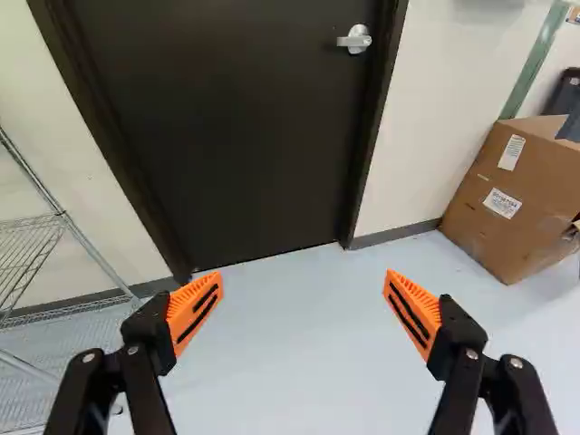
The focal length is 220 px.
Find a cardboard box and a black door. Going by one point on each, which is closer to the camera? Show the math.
Cardboard box: pixel (477, 186), depth ~ 120.3 cm
Black door: pixel (227, 136), depth ~ 82.6 cm
Depths: 82.6 < 120.3
Answer: black door
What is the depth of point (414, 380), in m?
0.83
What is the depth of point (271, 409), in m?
0.76
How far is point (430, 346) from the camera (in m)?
0.12
